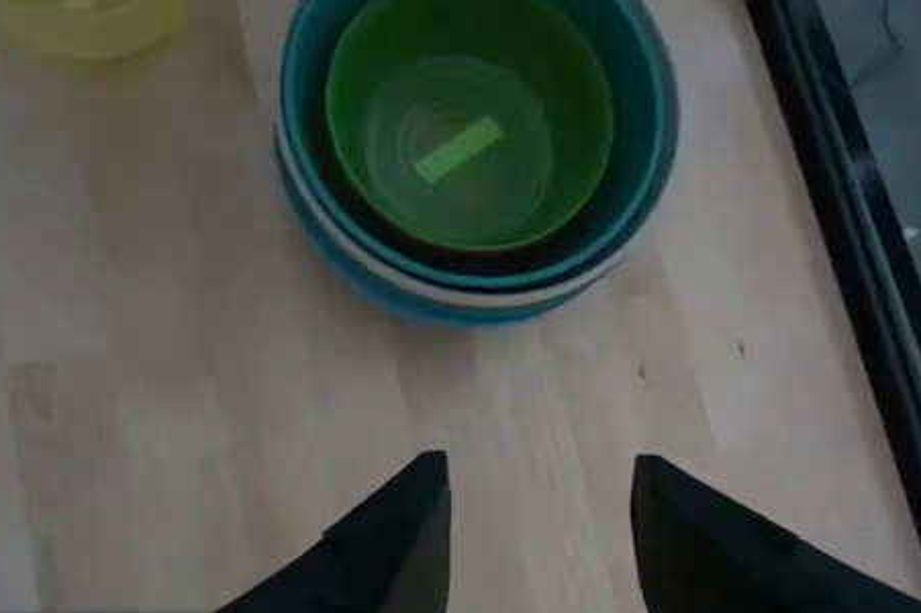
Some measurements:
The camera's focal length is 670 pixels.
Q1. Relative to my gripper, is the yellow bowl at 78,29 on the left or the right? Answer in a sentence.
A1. The answer is left.

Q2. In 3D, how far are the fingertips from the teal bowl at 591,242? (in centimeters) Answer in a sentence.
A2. The fingertips are 17.9 centimetres from the teal bowl at 591,242.

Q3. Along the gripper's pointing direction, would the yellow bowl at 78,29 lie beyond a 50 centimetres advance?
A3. no

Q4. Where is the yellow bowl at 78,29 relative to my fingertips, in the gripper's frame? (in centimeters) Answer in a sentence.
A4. The TCP reaches the yellow bowl at 78,29 after a tool-frame translation of 21.0 centimetres left, 10.1 centimetres up and 27.4 centimetres forward.

